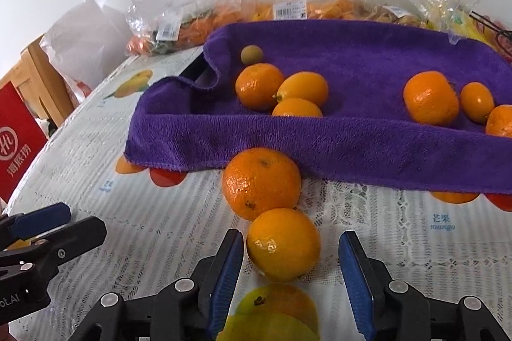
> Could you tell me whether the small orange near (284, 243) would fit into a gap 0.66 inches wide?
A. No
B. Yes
A
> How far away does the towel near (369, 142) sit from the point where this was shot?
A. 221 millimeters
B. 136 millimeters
B
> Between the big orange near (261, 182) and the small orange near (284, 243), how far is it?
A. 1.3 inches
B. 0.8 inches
A
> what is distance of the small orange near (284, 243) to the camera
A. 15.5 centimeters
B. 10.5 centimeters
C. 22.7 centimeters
B
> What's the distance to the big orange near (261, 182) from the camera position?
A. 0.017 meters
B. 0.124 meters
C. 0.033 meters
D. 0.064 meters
B
